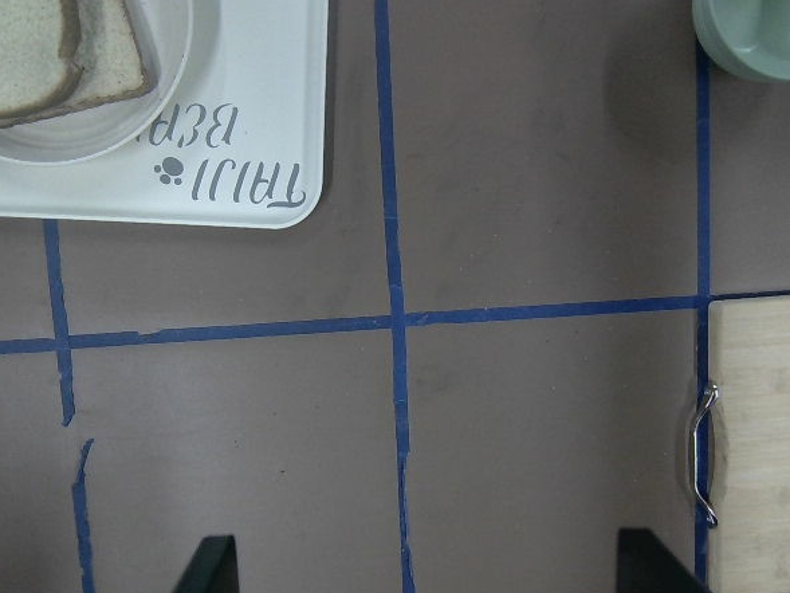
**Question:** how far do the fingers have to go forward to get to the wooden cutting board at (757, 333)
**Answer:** 12.3 inches

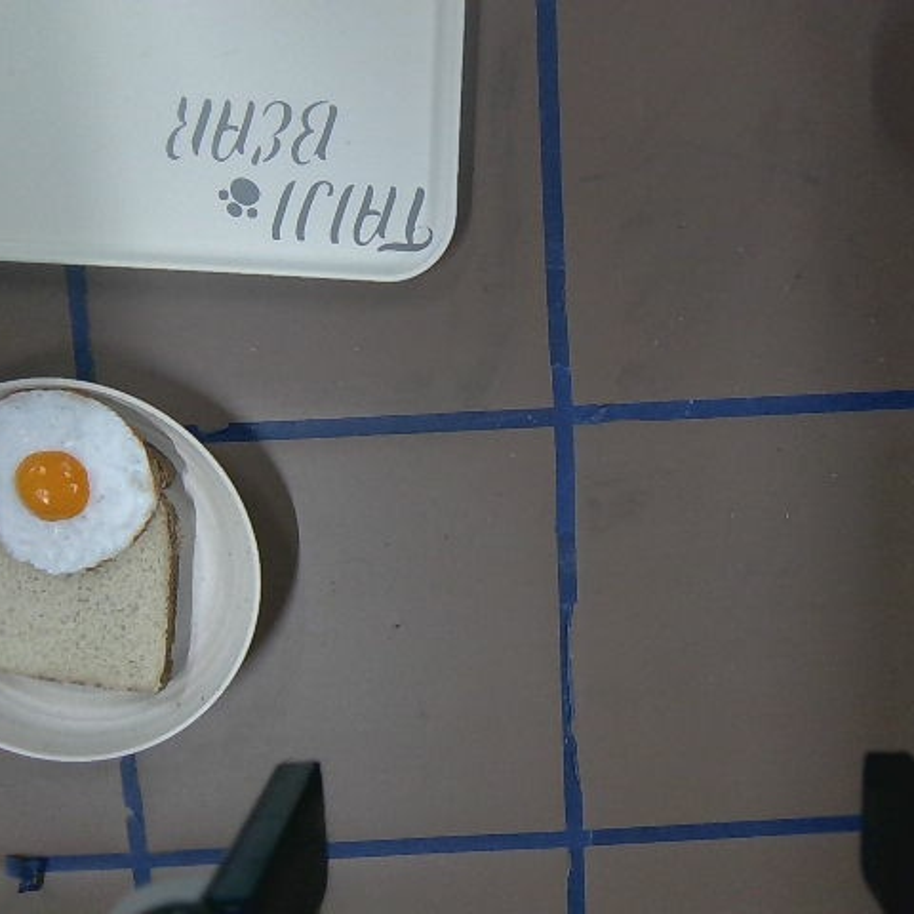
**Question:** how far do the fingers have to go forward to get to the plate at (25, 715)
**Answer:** 11.6 inches

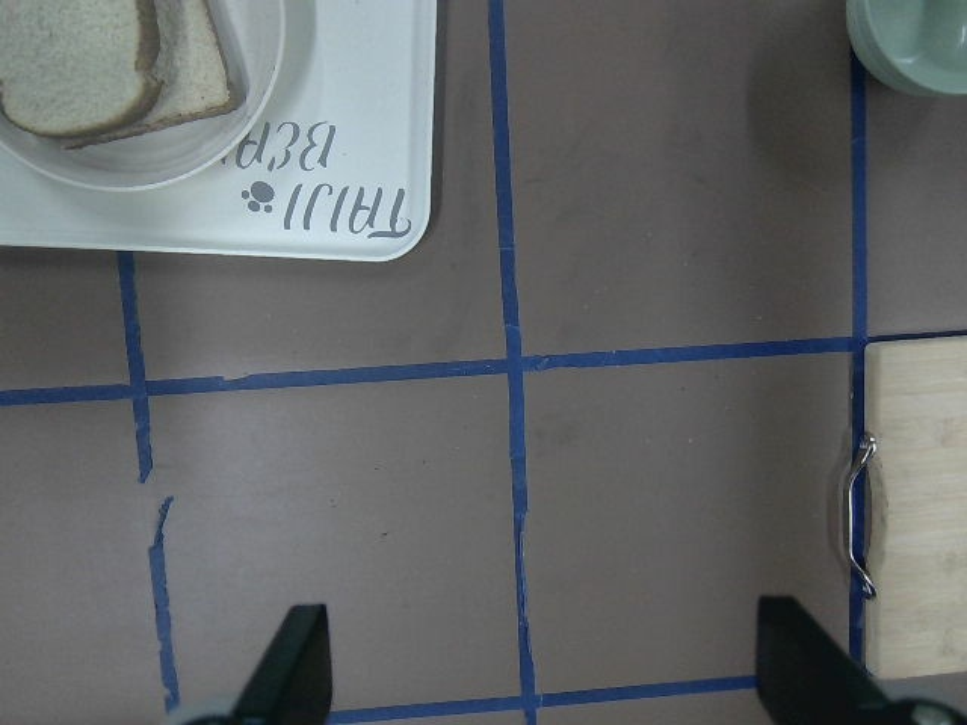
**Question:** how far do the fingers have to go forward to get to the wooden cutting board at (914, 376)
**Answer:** 12.3 inches

